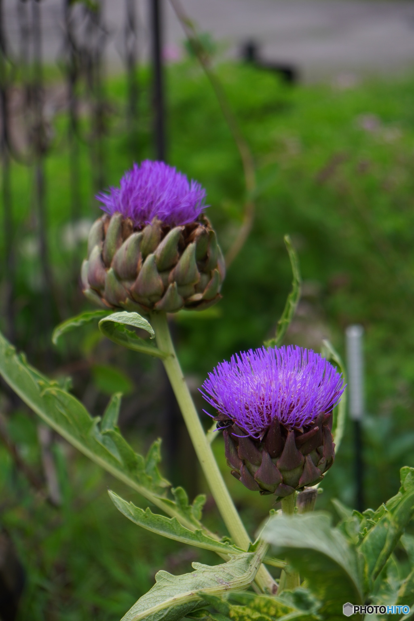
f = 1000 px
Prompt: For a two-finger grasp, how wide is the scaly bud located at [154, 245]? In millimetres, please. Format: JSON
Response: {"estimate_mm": 114}

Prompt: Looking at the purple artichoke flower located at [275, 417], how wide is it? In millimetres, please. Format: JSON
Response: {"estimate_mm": 114}

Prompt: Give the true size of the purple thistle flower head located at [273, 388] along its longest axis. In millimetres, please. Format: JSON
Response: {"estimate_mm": 108}

